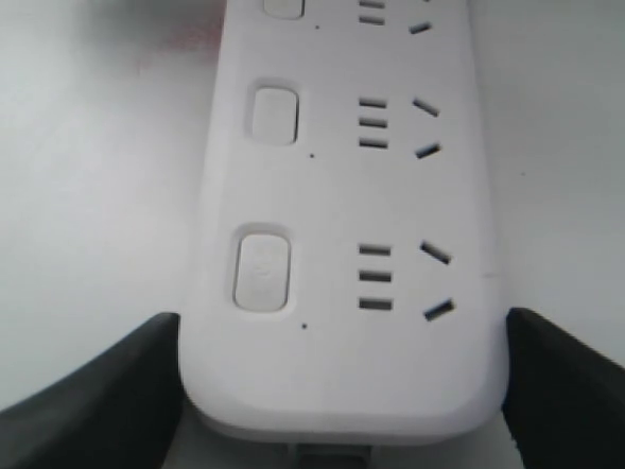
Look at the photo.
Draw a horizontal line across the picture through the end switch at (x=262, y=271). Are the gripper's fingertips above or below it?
below

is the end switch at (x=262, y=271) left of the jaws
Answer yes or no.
yes

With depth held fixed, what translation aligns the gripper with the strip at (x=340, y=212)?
1 mm left; 36 mm up

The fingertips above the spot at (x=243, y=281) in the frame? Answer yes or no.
no

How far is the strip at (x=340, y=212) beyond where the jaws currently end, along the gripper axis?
around 5 mm

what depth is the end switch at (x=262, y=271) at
around 105 mm

